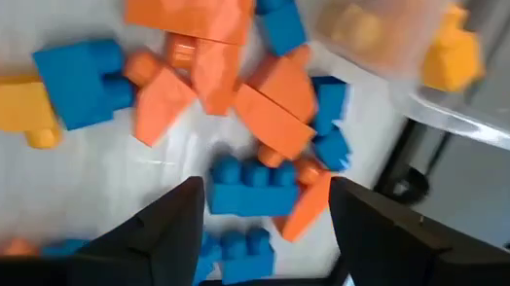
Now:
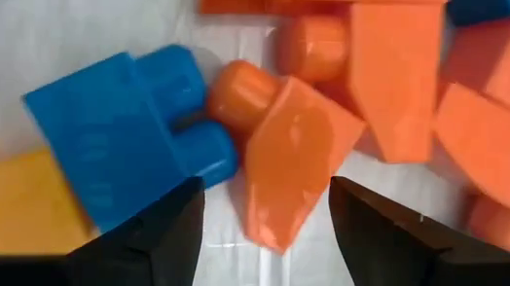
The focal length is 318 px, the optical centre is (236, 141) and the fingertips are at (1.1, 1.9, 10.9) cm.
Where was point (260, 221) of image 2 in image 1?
[140, 129]
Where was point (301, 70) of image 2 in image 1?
[171, 63]
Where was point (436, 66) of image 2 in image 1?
[236, 74]
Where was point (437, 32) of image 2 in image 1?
[237, 59]
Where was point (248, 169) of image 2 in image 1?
[138, 105]
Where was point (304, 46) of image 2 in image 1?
[174, 52]
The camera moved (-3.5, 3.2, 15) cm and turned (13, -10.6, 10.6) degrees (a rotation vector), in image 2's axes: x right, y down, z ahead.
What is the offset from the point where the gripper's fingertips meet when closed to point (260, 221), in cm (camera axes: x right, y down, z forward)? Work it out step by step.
In image 1: (140, 129)
Lens distortion: small
Corrected for the turn = (140, 129) rotated by (-13, 10.6, -10.6) degrees = (206, 213)
Parallax in x = 206 - 260 = -54 px
Pixels from centre = 206 - 236 = -30 px
Depth = (focal length * move right - pixels from centre * move ahead) / parallax = (318 * (-3.5) - (-30) * 15) / (-54) = (-1113 - (-450)) / (-54) = -663 / (-54) = 12.3 cm
Right of the camera = (x - centre x) * depth / focal length = (260 - 236) * 12.3 / 318 = 0.9 cm
Down from the camera = (y - centre y) * depth / focal length = (221 - 141) * 12.3 / 318 = 3.1 cm
From the fingertips = (right, down, depth) - fingertips = (0.9, 3.1, 12.3) - (1.1, 1.9, 10.9) = (-0.2, 1.2, 1.4) cm
Between the fingers? maybe
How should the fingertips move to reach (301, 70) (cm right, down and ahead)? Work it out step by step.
In image 1: (171, 63)
Lens distortion: small
Corrected for the turn = (171, 63) rotated by (-13, 10.6, -10.6) degrees = (225, 145)
Parallax in x = 225 - 301 = -76 px
Pixels from centre = 225 - 236 = -11 px
Depth = (focal length * move right - pixels from centre * move ahead) / parallax = (318 * (-3.5) - (-11) * 15) / (-76) = (-1113 - (-165)) / (-76) = -948 / (-76) = 12.5 cm
Right of the camera = (x - centre x) * depth / focal length = (301 - 236) * 12.5 / 318 = 2.6 cm
Down from the camera = (y - centre y) * depth / focal length = (70 - 141) * 12.5 / 318 = -2.8 cm
From the fingertips = (right, down, depth) - fingertips = (2.6, -2.8, 12.5) - (1.1, 1.9, 10.9) = (1.5, -4.7, 1.6) cm
Between the fingers? no
